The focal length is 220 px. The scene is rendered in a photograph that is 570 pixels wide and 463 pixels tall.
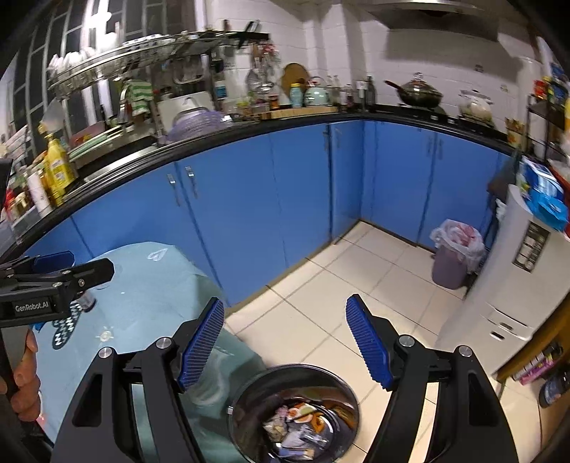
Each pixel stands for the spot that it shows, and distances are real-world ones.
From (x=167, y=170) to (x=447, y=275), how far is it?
4.309ft

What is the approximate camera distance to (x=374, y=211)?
139.0 cm

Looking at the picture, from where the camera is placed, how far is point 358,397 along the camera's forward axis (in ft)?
2.026

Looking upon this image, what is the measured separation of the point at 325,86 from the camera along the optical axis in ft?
3.897

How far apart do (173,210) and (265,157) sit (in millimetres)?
393

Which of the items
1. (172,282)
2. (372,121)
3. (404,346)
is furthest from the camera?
(372,121)

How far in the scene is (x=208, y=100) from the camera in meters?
0.938

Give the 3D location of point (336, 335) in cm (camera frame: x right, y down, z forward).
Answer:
(21.9, 39.9, 85.8)

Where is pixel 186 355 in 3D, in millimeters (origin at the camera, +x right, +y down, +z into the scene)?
(-38, 44, 70)

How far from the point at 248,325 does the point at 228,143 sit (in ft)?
2.512

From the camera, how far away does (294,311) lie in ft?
3.245

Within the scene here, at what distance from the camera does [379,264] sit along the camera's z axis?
1.179m

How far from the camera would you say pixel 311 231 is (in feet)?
3.878

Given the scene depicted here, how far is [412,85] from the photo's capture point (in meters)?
0.909

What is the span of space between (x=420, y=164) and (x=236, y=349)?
47.48 inches

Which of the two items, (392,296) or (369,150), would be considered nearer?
(392,296)

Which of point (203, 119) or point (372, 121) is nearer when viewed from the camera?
point (203, 119)

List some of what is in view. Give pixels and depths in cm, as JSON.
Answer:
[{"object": "bin", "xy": [295, 409], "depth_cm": 44.0}]
